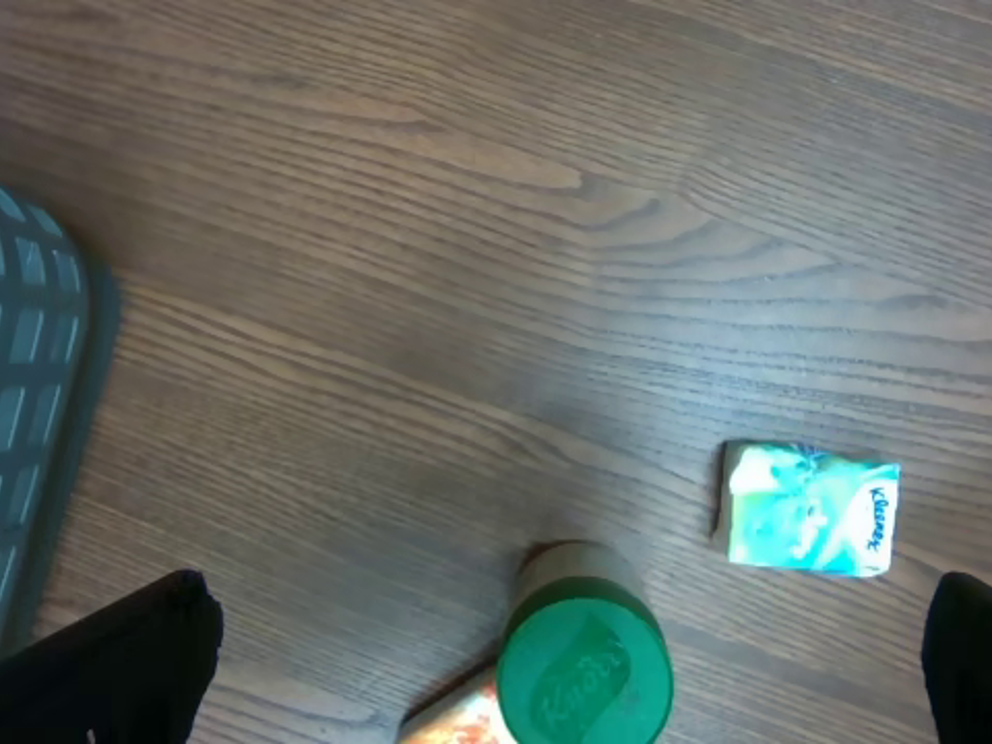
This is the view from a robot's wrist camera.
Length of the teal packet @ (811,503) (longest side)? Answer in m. 0.075 meters
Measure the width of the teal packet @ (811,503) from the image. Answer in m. 0.053 meters
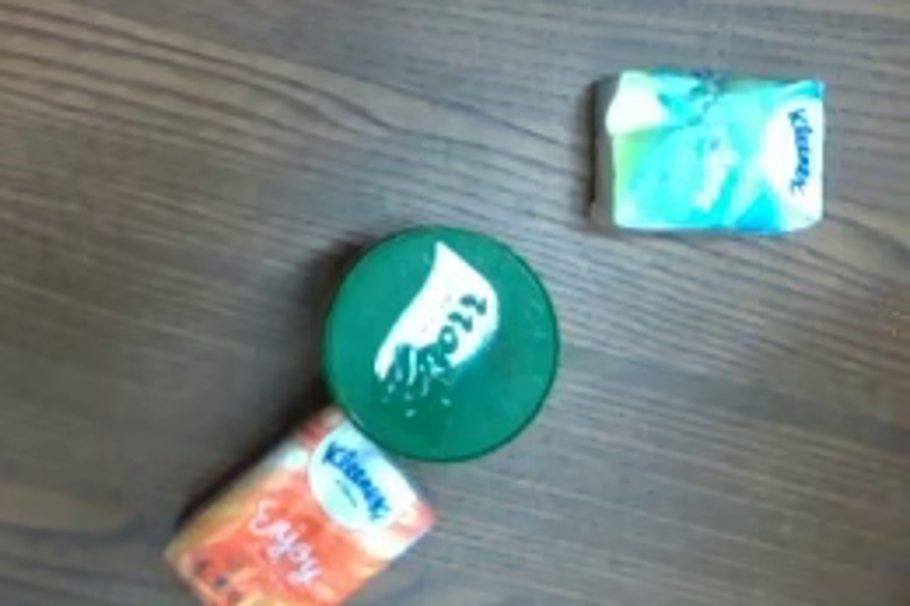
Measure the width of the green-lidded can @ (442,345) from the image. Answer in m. 0.063 meters
